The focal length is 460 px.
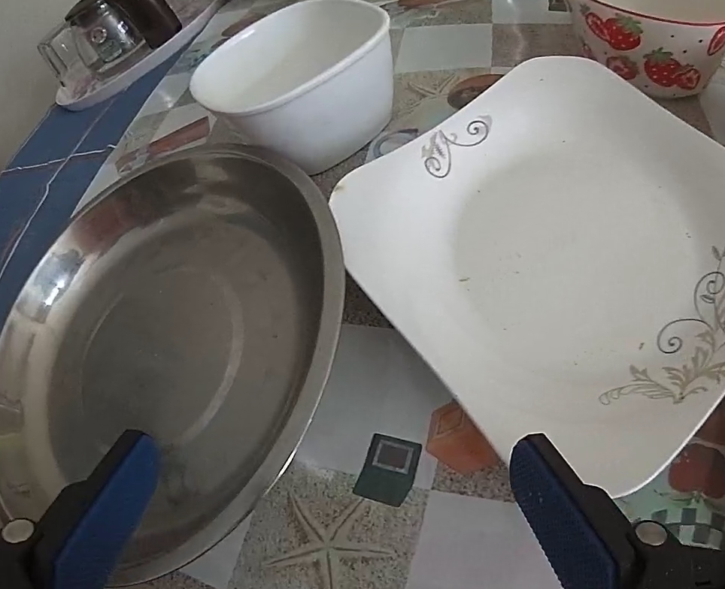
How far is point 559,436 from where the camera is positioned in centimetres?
13.0

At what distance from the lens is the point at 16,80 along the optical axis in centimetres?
76.5

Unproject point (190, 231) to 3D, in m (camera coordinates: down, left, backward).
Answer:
(-0.038, 0.103, -0.263)

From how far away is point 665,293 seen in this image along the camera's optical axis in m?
0.15

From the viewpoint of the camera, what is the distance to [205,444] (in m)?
0.19

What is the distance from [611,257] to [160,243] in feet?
0.81

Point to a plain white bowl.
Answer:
(300, 74)

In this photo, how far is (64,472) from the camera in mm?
199

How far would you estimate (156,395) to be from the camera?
0.21 meters

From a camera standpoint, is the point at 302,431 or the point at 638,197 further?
the point at 638,197

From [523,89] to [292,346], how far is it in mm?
170

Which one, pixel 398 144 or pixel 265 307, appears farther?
pixel 398 144

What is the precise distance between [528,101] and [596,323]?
11.7 cm

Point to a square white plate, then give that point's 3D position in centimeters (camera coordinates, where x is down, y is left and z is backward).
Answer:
(571, 261), at (-1.4, -8.6, -17.5)

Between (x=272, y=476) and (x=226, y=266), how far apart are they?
13.2 cm

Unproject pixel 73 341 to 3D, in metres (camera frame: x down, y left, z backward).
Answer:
(0.029, 0.181, -0.248)

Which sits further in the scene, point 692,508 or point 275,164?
point 275,164

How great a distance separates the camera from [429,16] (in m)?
0.31

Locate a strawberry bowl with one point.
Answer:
(650, 13)

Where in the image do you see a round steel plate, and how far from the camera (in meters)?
(170, 345), 0.221 meters

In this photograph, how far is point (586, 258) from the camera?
174 mm
